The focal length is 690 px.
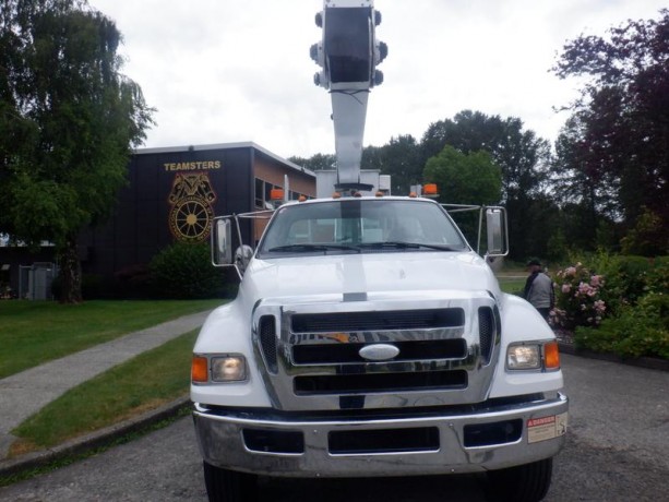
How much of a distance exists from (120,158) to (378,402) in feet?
72.4

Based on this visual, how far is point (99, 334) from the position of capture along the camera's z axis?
13750 millimetres

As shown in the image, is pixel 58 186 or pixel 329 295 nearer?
pixel 329 295

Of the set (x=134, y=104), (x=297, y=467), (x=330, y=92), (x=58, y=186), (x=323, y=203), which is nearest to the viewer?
(x=297, y=467)

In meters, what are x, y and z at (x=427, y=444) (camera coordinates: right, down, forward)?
(0.51, 1.06, 3.78)

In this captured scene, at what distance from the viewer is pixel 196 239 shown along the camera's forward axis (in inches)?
1200

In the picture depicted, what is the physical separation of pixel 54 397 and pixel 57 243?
1526 cm

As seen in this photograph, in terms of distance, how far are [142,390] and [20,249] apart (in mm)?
20091

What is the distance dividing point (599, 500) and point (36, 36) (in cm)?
2296

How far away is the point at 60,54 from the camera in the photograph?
74.6ft

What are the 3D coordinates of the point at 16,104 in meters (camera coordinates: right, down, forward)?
(-10.20, -4.71, 22.16)

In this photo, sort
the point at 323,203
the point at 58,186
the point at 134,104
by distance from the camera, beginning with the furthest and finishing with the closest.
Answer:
the point at 134,104
the point at 58,186
the point at 323,203

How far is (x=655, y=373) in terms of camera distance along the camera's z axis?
30.4 feet

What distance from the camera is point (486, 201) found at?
71125 mm

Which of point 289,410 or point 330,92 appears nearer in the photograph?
point 289,410

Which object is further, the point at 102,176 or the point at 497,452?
the point at 102,176

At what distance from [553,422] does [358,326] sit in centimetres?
124

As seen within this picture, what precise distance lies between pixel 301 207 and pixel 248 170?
2353cm

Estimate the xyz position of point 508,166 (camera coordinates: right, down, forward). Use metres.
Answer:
(19.93, -9.71, 79.25)

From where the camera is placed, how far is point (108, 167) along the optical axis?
75.8 feet

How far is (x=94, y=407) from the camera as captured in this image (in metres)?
7.07

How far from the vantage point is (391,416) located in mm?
3846

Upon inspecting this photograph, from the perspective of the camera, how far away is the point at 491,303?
4.00m
